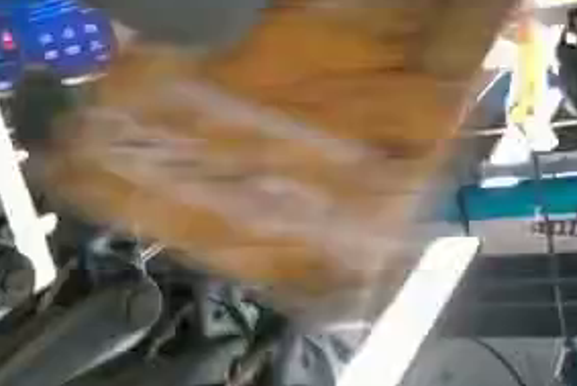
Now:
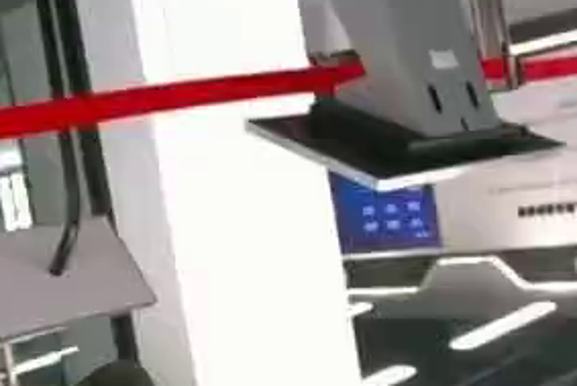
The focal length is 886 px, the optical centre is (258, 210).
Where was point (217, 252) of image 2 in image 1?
out of view
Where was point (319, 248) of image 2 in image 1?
out of view
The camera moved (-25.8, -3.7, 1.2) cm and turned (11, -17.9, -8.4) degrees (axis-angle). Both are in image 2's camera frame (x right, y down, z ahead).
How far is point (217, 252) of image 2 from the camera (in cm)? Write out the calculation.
Same point in image 1: out of view, so can't triangulate
Depth ~ 356.4 cm
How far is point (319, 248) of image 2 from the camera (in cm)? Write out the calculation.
Same point in image 1: out of view, so can't triangulate
Depth ~ 391.5 cm
